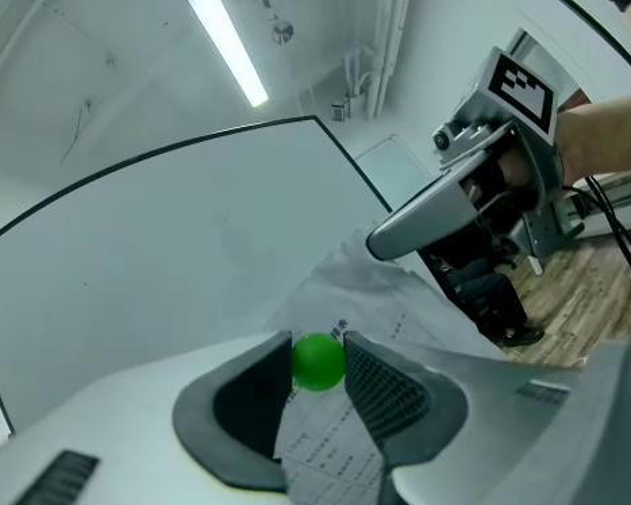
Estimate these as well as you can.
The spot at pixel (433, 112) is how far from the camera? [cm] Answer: 228.1 centimetres.
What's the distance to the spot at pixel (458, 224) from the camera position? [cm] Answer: 11.6 centimetres.
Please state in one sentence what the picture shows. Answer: The picture shows a gripper's dark, textured fingers around a pale, crumpled sheet or bag with printed text and a green round shape, while a second gripper device is held by a person at the right.
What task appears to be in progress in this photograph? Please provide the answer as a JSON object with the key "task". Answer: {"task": "handling a pale sheet or bag with printed text using hand-held grippers"}
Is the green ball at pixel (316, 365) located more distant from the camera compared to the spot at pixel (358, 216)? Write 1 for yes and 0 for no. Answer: 0
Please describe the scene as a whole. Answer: The view is from a gripper in an indoor room, with its dark fingers in the foreground beside a green round shape and a pale, crumpled material bearing printed text. A person's arm reaches in from the right with another gripper device that carries a black-and-white square marker. Behind them are a large white panel with a dark edge, a bright ceiling light, and a wood-patterned floor.
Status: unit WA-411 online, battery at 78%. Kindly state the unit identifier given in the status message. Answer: WA-411
